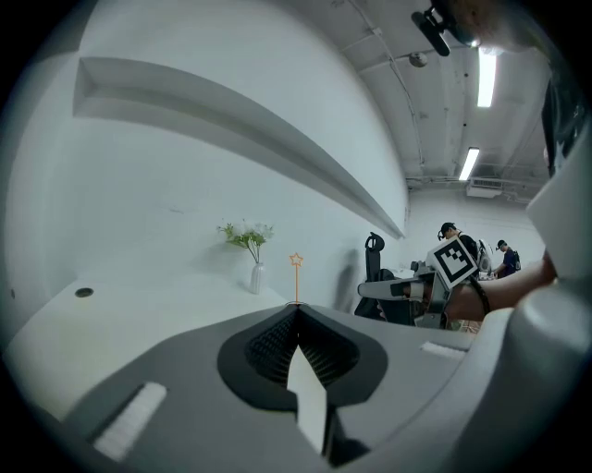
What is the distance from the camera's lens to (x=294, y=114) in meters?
0.488

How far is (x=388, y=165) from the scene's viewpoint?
1.586 metres

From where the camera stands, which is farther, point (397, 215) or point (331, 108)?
point (397, 215)

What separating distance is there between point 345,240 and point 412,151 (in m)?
2.725

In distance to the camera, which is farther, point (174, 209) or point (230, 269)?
point (230, 269)

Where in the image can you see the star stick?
[296,276]

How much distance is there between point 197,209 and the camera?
1.447 ft

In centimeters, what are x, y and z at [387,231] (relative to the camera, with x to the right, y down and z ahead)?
(162.9, -8.7, 225.0)

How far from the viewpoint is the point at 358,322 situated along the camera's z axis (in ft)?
0.249

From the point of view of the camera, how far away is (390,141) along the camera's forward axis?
1.799m

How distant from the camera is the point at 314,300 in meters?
0.967

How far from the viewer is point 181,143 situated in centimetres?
36.0

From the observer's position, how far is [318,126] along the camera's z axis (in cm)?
59.4

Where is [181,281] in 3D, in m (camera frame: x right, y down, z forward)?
(-0.421, 0.167, 0.417)

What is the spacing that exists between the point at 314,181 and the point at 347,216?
494mm

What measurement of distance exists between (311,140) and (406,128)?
8.066 feet

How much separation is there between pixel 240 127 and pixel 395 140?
9.507ft

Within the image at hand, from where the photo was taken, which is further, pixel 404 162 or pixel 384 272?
pixel 404 162
